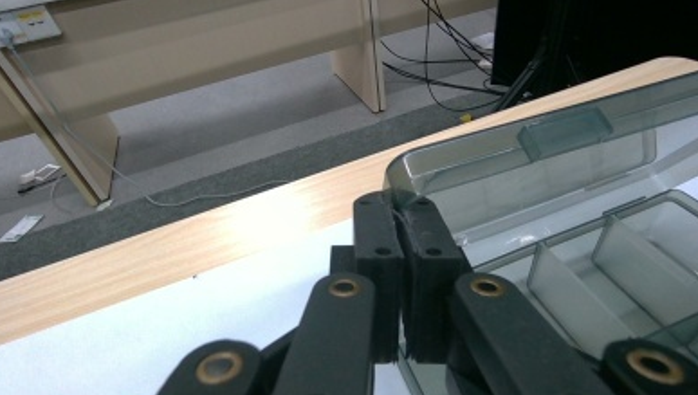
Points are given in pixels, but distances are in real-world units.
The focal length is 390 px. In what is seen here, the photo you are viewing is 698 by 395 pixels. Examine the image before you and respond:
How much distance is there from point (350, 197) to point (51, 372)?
9.72 inches

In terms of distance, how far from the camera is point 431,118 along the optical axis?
167.7 centimetres

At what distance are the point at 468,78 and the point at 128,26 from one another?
56.77 inches

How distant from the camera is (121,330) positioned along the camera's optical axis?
0.859ft

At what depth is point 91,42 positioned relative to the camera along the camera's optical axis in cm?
124.6

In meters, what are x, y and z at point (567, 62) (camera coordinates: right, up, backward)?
(0.714, 0.443, -1.258)

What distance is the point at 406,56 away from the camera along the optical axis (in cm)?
218.1

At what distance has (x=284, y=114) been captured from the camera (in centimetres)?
189.8

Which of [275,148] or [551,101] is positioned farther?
[275,148]

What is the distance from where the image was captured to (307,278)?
10.79 inches

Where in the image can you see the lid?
(554, 154)

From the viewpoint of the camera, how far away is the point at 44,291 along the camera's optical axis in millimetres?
330

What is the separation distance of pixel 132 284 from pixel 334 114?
5.180ft

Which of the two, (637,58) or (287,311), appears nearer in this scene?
(287,311)

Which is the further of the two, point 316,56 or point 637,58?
point 316,56

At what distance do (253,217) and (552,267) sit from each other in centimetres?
25.3

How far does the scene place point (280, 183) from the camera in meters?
1.479

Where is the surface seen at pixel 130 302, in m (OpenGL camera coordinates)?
(-0.155, -0.074, -0.280)
